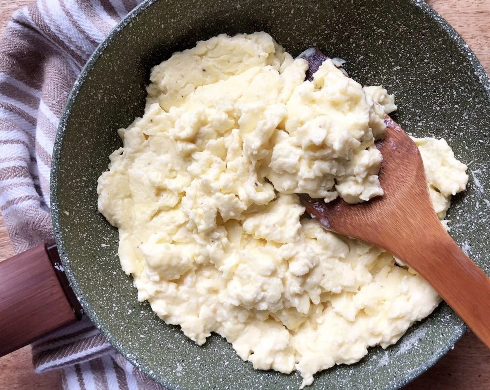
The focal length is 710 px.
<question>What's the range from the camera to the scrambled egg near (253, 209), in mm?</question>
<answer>370</answer>
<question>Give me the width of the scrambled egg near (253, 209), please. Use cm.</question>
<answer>18.5</answer>
